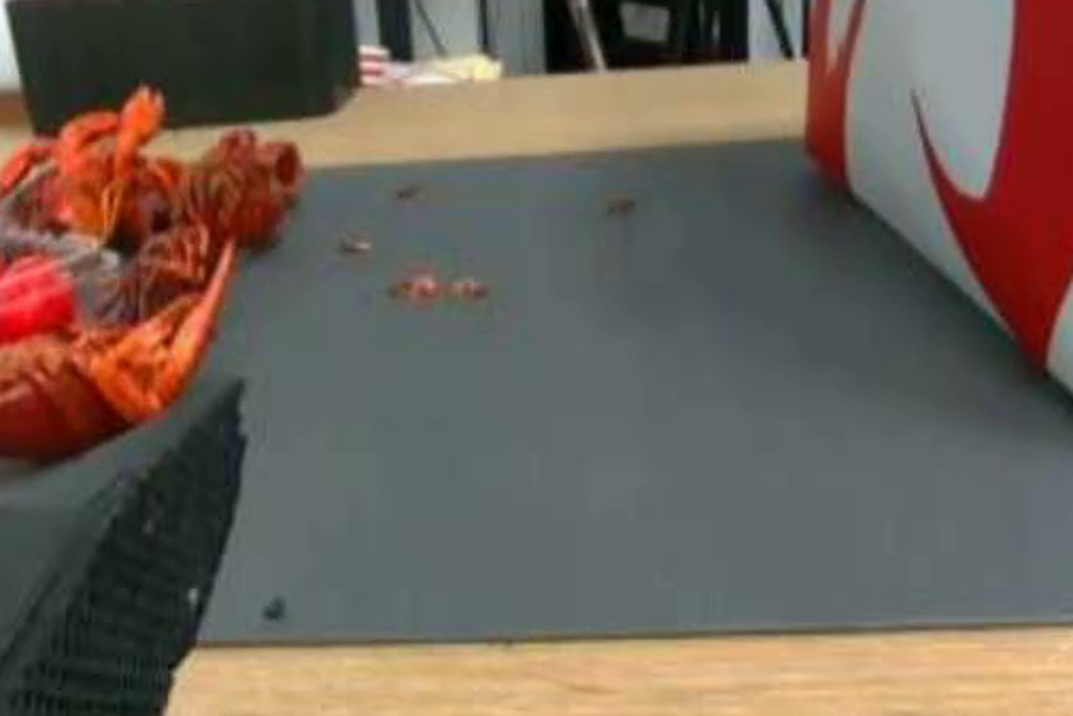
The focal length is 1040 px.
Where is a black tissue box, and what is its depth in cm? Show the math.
Position in the image: (239, 52)
Edge pixels: (19, 66), (356, 41)
Apparent size = √((356 - 19)² + (66 - 41)²) = 338 px
Actual size ≈ 24.5 cm
Depth = focal length × actual size / apparent size = 1040 × 24.5 / 338 = 75.4 cm
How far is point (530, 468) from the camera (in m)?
0.308
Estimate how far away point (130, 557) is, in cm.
9.5
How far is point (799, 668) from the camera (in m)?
0.226
